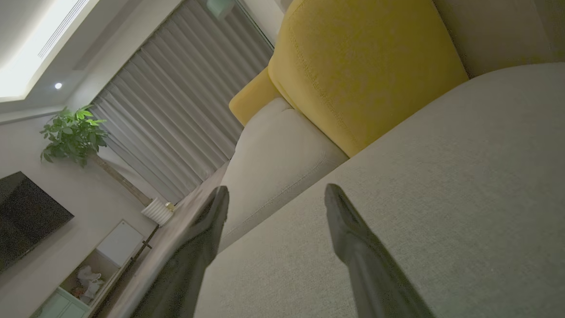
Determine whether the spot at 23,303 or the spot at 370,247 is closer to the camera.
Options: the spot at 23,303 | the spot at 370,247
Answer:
the spot at 370,247
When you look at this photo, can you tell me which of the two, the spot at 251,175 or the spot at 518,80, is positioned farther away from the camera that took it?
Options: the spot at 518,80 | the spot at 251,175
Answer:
the spot at 251,175
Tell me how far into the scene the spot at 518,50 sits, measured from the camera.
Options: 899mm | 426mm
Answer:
426mm
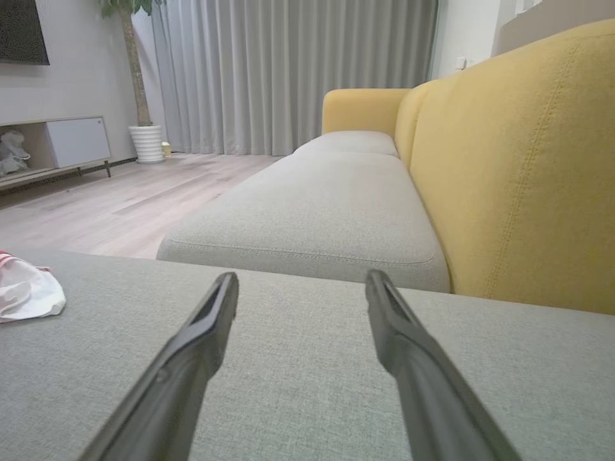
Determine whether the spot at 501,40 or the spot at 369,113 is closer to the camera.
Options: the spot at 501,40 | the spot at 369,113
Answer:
the spot at 501,40
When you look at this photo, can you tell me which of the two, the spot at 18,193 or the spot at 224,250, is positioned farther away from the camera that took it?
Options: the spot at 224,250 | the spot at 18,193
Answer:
the spot at 18,193
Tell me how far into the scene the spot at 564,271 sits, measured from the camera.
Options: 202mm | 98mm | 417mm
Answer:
417mm
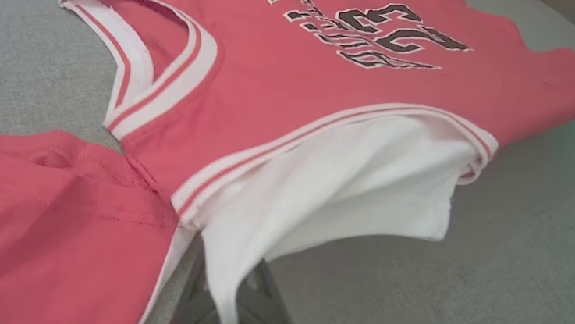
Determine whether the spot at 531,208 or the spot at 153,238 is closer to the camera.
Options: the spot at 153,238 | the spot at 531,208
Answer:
the spot at 153,238
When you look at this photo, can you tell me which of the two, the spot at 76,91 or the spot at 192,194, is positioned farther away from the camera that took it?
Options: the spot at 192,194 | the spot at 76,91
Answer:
the spot at 76,91
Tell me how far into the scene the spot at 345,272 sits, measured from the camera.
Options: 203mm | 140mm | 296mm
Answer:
203mm
